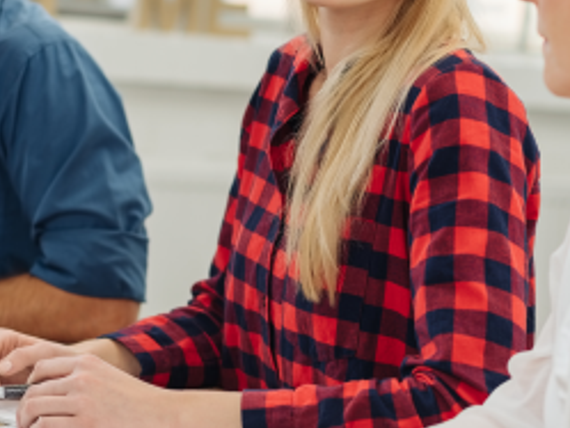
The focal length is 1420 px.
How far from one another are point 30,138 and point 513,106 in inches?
33.5

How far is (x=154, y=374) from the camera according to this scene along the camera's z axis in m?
1.68

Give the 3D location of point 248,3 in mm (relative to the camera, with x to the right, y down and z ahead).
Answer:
(-123, -711, 4768)

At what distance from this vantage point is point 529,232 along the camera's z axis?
144cm

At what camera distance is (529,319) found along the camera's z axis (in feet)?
4.77

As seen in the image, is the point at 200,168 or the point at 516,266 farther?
the point at 200,168

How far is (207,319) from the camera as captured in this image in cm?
177

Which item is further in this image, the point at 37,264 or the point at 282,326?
the point at 37,264

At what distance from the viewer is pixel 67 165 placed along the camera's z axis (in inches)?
79.6

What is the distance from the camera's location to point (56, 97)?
2.06 m

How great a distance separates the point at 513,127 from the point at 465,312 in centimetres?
21

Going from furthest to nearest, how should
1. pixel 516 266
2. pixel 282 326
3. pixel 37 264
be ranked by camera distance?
pixel 37 264, pixel 282 326, pixel 516 266

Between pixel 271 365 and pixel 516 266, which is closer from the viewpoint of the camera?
pixel 516 266

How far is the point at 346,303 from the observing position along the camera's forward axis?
1.51 m

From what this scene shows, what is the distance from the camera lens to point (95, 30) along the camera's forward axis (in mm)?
4372

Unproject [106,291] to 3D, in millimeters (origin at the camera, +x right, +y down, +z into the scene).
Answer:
(-249, 108, 1983)

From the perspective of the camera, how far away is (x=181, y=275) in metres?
4.50

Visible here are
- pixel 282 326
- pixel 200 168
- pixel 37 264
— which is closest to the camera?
pixel 282 326

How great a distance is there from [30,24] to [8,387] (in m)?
0.82

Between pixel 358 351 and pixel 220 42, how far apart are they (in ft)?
10.2

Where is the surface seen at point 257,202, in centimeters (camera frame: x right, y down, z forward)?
(-3, -1, 169)

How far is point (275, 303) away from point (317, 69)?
0.30 meters

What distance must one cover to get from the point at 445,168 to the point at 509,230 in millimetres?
85
